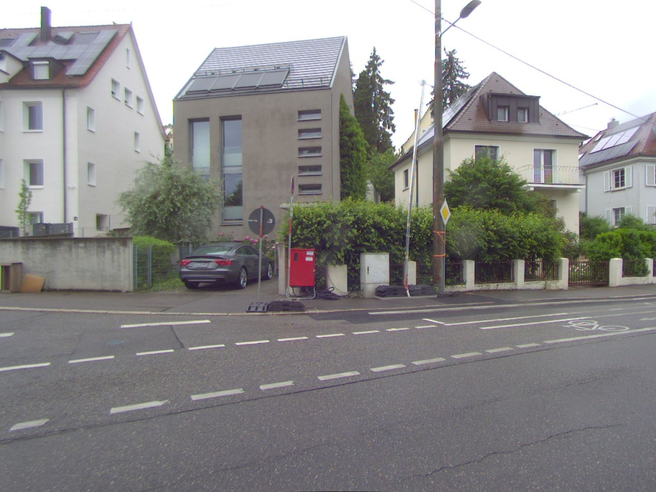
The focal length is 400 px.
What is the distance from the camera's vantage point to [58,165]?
22378mm

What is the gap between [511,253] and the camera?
14.6 m

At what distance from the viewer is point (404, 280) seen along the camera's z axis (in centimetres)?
1215

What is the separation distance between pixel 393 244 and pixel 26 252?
10702 mm

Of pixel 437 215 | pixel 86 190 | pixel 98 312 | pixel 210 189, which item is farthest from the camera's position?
pixel 86 190

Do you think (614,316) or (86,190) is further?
(86,190)

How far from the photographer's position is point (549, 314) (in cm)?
892

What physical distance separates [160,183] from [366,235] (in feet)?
25.4

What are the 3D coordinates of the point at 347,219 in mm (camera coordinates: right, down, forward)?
(555, -705, 11146)

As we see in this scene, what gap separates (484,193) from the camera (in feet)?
59.3

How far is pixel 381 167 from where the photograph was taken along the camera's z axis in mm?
40699

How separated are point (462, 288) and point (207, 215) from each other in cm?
977

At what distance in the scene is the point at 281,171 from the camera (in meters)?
18.8

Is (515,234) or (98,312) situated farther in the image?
(515,234)

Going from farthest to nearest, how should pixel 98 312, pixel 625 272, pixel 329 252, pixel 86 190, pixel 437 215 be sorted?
pixel 86 190 > pixel 625 272 > pixel 437 215 > pixel 329 252 > pixel 98 312

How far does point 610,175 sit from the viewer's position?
32776 millimetres

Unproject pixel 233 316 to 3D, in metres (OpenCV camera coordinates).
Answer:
(-1.89, 1.35, 8.12)

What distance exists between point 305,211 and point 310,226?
0.59m

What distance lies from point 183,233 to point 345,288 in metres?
8.67

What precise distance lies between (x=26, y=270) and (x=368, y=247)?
9981 millimetres

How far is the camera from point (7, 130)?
74.2 ft

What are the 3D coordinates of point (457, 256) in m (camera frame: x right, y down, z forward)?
(4.50, 0.34, 13.86)

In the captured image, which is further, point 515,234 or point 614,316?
point 515,234
